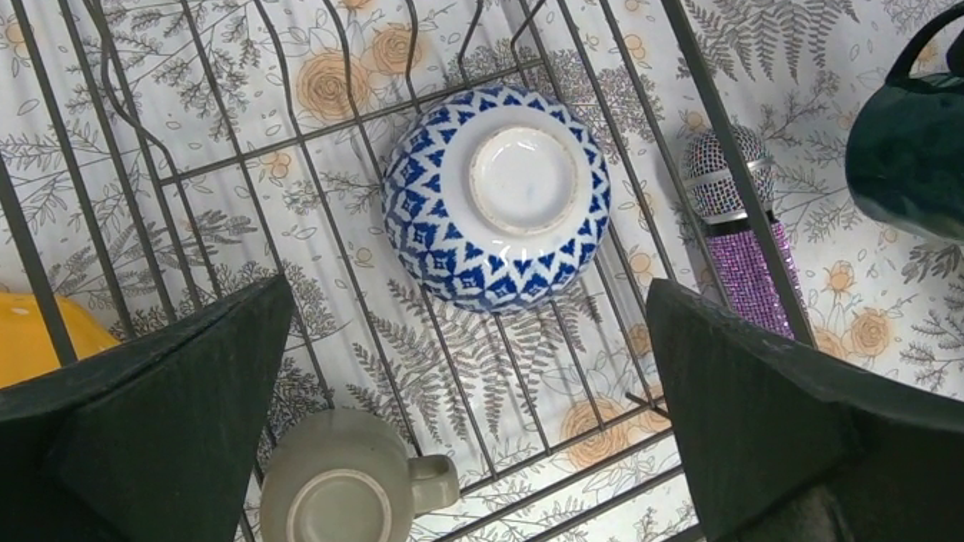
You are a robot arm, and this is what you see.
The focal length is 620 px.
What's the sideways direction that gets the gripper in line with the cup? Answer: left
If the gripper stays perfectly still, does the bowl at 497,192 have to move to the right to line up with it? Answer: No.
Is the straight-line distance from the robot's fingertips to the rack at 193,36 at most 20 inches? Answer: Yes.
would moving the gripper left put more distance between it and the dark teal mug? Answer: Yes.
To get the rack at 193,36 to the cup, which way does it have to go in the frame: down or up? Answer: down
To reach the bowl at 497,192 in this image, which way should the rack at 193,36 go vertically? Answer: down
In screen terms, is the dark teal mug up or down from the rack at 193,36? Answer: down
